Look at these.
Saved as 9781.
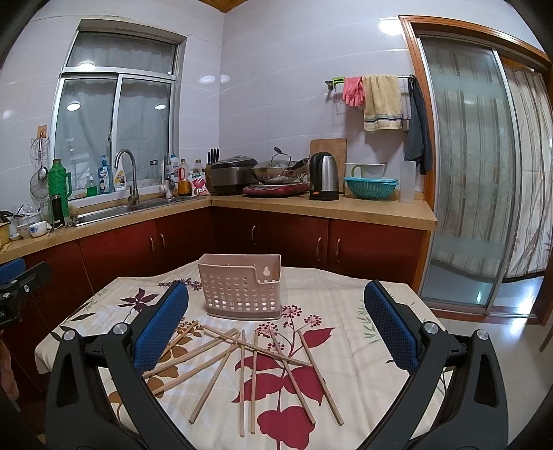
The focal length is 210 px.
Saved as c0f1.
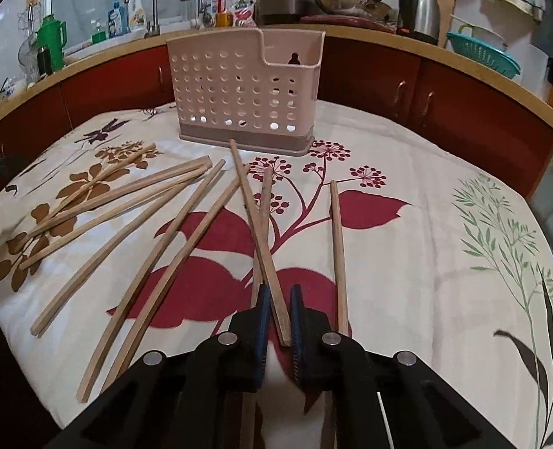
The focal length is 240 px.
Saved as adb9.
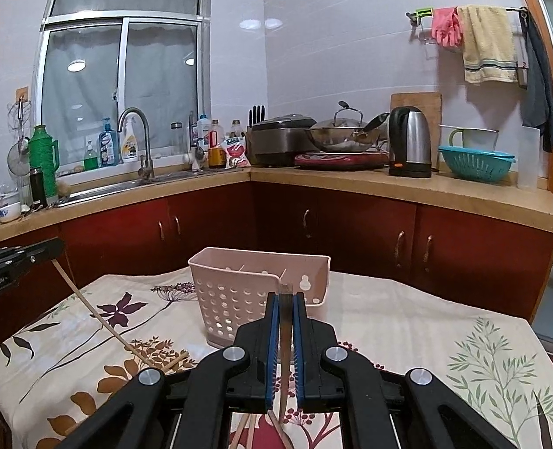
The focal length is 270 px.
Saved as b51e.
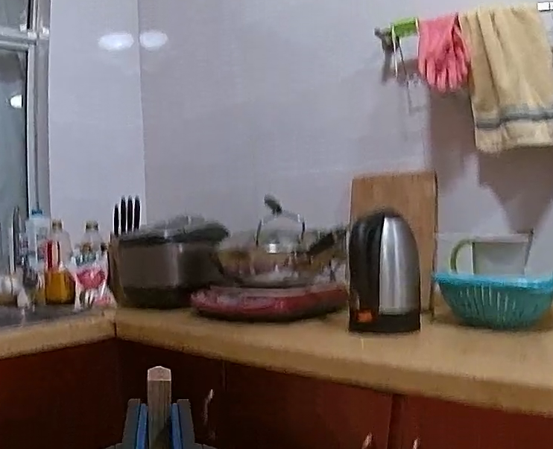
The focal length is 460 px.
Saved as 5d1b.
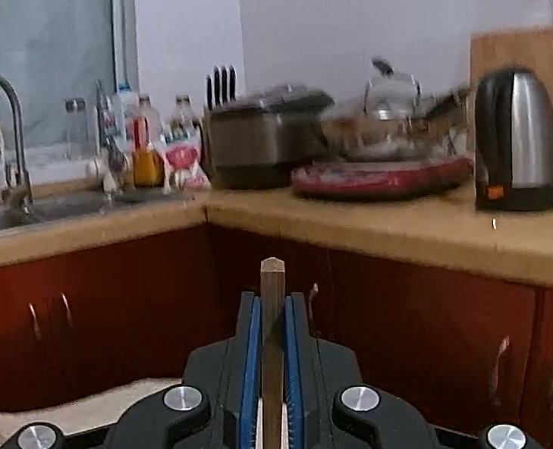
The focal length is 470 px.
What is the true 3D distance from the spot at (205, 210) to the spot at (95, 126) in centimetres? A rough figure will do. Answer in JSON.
{"estimate_cm": 60}
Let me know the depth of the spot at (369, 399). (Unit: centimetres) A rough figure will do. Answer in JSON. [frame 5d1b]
{"estimate_cm": 8}
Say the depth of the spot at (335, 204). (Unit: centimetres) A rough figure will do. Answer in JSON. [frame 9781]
{"estimate_cm": 87}
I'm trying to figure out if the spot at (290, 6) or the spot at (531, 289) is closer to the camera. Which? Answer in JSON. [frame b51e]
{"estimate": "spot at (531, 289)"}
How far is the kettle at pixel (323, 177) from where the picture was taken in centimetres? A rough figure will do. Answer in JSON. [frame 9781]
{"estimate_cm": 96}
